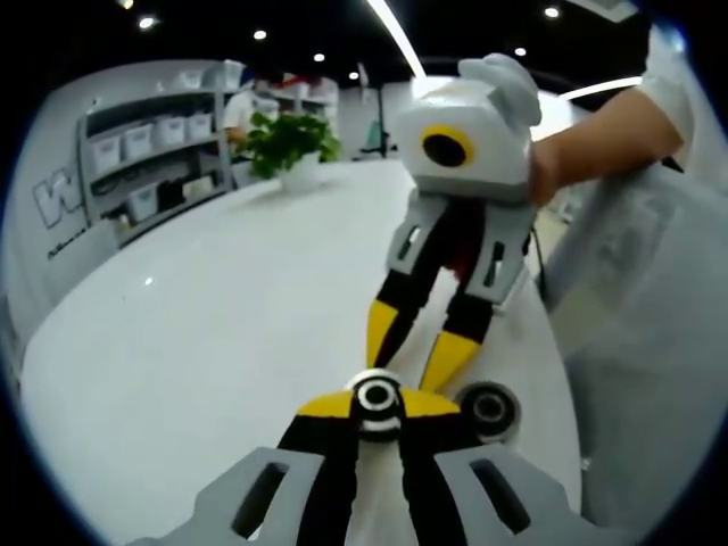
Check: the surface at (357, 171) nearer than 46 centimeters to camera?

no

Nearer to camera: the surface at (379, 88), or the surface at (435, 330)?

the surface at (435, 330)

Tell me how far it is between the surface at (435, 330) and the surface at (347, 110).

531.3 centimeters

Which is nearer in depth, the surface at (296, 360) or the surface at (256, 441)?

the surface at (256, 441)

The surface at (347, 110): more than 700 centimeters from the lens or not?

no

